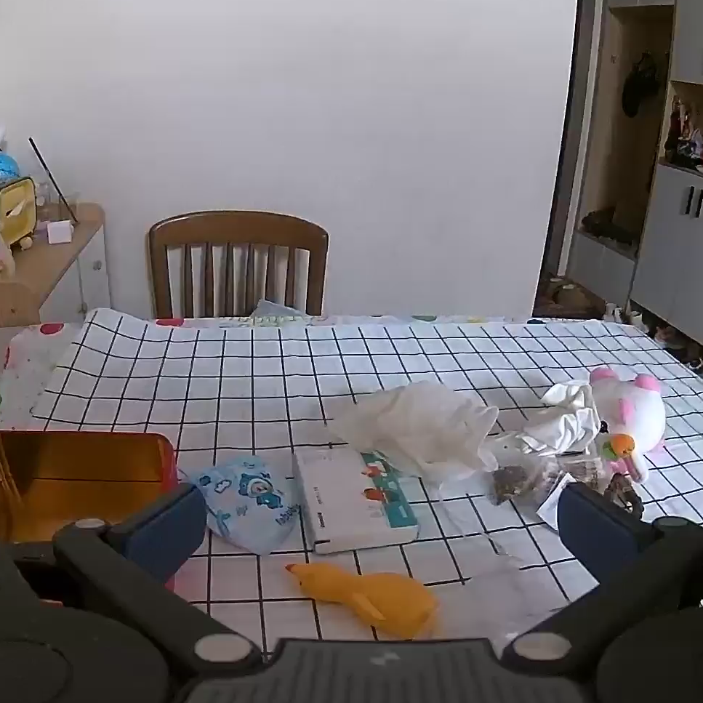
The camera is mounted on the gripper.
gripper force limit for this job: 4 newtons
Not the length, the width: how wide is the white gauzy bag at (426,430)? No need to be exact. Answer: 86 mm or so.
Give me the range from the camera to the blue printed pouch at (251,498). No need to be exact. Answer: The blue printed pouch at (251,498) sits about 446 mm away.
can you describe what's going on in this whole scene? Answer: a gripper is reaching over a table covered with a white cloth with a black grid pattern, and a mix of toys, packages and crumpled plastic is spread across it. behind the table there's a wooden chair against a plain wall, with a small desk on the left and cabinets on the right.
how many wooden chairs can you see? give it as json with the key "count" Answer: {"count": 1}
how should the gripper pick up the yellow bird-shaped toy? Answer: gently, around the middle of its body
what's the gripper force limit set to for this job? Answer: the gripper force limit is 4 newtons.
